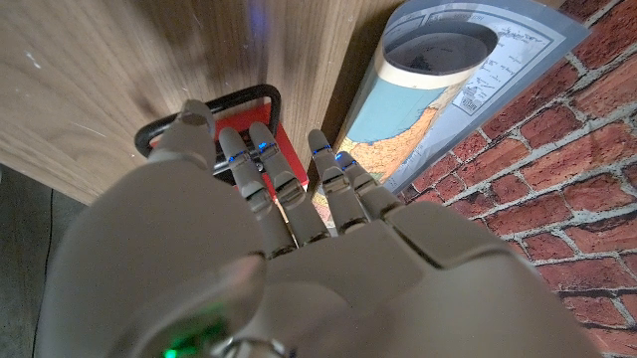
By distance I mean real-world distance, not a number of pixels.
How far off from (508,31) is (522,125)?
0.328 meters

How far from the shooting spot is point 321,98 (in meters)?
0.271

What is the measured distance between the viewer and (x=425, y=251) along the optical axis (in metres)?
0.063

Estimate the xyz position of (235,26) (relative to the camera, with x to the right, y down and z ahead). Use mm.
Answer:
(-55, -103, 154)

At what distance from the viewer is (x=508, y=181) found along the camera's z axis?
556 mm

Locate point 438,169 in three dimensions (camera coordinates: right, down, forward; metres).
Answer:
(0.409, -0.048, 0.724)

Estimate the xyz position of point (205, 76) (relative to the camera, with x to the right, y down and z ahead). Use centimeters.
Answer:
(-8.6, -7.9, 17.3)

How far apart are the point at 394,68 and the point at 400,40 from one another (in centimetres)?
10.9

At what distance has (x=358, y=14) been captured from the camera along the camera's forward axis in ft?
0.641

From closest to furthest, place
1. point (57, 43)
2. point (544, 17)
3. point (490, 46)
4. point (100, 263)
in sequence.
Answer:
point (100, 263) → point (57, 43) → point (490, 46) → point (544, 17)

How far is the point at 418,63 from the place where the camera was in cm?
29.0

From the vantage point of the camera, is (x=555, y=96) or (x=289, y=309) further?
(x=555, y=96)

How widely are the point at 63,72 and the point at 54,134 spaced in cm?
5.1

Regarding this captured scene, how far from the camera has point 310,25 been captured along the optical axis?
181 mm

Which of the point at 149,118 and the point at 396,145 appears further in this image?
the point at 396,145

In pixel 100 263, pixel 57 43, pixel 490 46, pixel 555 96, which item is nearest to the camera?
pixel 100 263

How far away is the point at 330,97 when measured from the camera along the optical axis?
27.8 cm

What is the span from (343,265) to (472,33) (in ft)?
1.027

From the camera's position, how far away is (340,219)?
11.2 cm

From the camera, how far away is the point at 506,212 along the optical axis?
58.5 cm

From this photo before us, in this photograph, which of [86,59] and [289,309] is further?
[86,59]

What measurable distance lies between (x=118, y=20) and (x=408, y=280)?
0.602ft

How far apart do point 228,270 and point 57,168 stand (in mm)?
228
